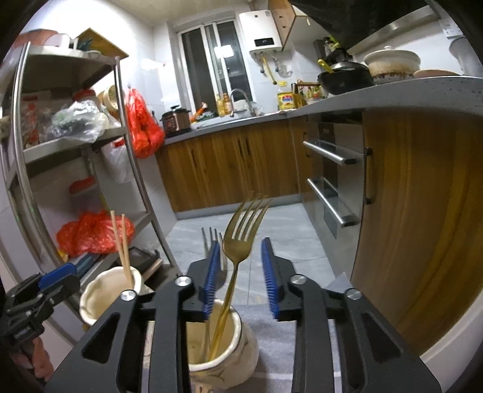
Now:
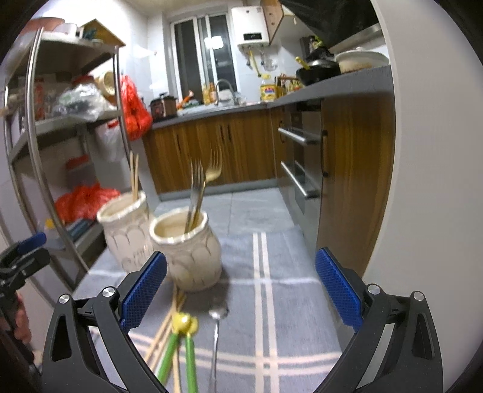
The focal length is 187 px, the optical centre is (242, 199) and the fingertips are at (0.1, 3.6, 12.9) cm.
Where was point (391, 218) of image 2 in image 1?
out of view
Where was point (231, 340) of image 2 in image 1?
out of view
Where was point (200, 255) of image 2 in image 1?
[234, 374]
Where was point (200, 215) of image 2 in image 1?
[231, 321]
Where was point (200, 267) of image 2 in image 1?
[231, 381]
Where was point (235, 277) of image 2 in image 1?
[276, 371]
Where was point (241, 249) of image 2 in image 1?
[282, 330]
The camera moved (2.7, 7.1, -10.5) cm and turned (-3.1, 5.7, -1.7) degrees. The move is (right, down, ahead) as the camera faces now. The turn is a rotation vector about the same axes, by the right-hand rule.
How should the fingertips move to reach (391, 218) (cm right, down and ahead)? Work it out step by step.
Match in image 1: out of view, so can't triangulate
Estimated depth ~ 13.8 cm
Right of the camera ~ 14.6 cm
Down from the camera ~ 1.8 cm
Offset = (right, down, depth) - fingertips = (14.6, 1.8, 13.8) - (0.1, 3.6, 12.9) = (14.5, -1.8, 0.9) cm
Would the fingertips close on that exact spot? no
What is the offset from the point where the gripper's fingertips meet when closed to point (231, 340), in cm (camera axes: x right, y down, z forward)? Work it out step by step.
Match in image 1: out of view, so can't triangulate
Estimated depth ~ 16.8 cm
Right of the camera ~ -1.2 cm
Down from the camera ~ 16.1 cm
Offset = (right, down, depth) - fingertips = (-1.2, 16.1, 16.8) - (0.1, 3.6, 12.9) = (-1.3, 12.5, 3.9) cm
Would the fingertips close on that exact spot? no
